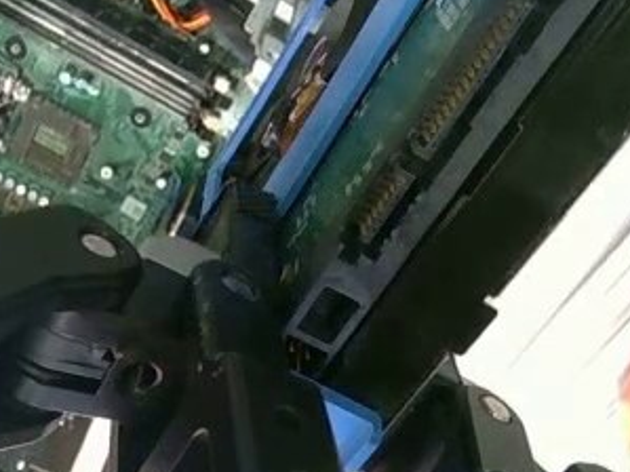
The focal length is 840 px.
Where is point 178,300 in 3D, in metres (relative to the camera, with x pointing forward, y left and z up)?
(0.123, 0.020, -0.010)

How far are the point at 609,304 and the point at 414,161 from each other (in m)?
0.441

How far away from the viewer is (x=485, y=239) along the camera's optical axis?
12.3 cm

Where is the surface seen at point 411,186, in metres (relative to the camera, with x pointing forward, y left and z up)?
(0.123, -0.014, 0.007)

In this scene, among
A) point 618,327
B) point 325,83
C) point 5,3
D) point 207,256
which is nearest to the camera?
point 207,256

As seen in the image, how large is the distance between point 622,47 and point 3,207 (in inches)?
17.27

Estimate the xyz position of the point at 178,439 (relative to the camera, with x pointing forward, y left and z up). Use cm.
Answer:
(10.3, 1.7, -2.6)

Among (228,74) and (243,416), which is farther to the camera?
(228,74)

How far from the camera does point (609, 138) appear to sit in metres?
0.116

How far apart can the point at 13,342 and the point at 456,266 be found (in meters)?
0.063

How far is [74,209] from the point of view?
11.7 centimetres

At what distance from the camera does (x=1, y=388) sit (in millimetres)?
104

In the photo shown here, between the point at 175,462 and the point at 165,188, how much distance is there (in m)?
0.389

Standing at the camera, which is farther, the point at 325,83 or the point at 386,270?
the point at 325,83

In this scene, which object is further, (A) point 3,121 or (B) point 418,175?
(A) point 3,121

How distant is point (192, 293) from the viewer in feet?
0.394

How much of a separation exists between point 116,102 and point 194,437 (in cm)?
38.7

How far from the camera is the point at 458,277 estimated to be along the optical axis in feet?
0.412

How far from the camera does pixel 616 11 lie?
4.32 inches

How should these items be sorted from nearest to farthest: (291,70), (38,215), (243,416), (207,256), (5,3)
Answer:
(243,416), (38,215), (207,256), (291,70), (5,3)

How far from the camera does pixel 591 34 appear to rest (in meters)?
0.111

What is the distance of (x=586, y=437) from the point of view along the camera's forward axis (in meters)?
0.572

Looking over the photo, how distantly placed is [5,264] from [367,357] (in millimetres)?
58
